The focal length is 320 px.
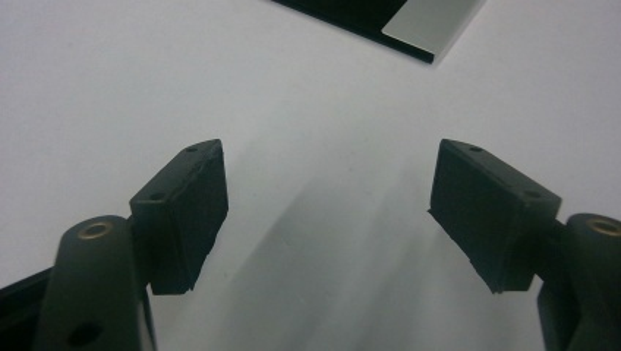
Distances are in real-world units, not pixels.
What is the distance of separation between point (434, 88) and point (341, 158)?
5.6 centimetres

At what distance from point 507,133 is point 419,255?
0.066 meters

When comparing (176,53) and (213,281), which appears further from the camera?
(176,53)

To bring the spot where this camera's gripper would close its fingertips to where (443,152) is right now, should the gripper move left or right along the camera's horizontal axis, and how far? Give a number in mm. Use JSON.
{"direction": "right", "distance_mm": 36}

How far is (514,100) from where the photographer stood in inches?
5.46

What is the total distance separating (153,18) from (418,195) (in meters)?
0.183

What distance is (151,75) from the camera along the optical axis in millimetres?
167

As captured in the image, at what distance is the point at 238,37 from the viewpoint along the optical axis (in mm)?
174

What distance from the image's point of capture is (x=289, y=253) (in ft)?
0.381

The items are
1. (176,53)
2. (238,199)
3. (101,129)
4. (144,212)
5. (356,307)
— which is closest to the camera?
(144,212)

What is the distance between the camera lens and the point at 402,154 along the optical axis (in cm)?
13.1

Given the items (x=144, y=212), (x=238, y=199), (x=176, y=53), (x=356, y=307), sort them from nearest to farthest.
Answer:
(x=144, y=212)
(x=356, y=307)
(x=238, y=199)
(x=176, y=53)

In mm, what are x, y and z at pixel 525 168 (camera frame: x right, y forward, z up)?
(84, 123, 3)

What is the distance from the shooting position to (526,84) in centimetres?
14.2

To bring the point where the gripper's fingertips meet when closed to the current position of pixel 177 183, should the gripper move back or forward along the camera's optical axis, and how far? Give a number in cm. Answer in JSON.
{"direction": "back", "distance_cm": 3.0}

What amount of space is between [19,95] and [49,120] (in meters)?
0.030

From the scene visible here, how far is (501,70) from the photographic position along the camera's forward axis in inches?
5.79

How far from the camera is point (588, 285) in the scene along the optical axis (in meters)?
0.056

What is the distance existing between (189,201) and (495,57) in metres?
0.152

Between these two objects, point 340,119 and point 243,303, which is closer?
point 243,303

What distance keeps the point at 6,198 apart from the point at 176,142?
0.253 ft

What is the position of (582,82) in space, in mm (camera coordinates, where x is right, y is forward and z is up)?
(120, 140, 41)

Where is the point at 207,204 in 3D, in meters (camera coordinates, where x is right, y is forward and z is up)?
(-0.029, 0.090, -0.008)

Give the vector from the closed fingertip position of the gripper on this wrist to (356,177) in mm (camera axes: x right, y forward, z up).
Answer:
(14, 21, -5)

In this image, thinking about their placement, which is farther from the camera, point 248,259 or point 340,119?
point 340,119

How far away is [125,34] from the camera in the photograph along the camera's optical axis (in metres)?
0.185

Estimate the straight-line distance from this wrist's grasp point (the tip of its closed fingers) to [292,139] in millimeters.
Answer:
36
